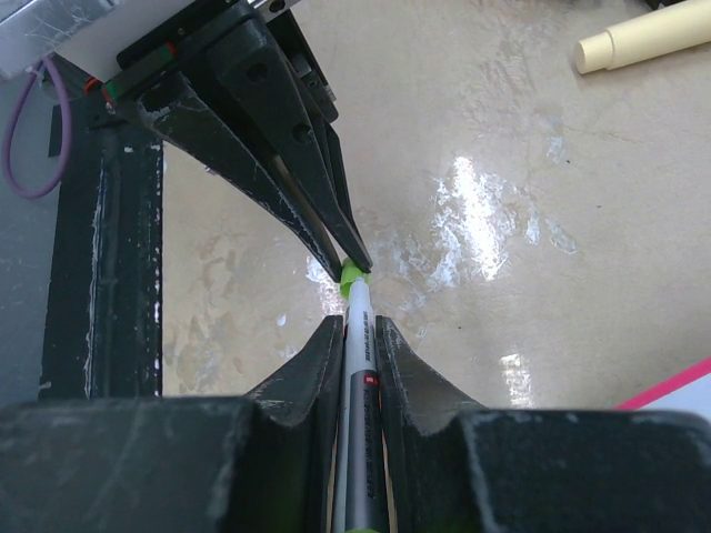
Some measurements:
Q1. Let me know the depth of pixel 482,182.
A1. Close to 13.5 in.

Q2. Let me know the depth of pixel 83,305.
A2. Close to 15.1 in.

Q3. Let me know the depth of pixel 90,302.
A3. Close to 15.1 in.

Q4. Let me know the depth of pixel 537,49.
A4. Close to 14.4 in.

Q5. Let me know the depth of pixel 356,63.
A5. Close to 15.9 in.

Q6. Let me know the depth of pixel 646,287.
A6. Close to 11.6 in.

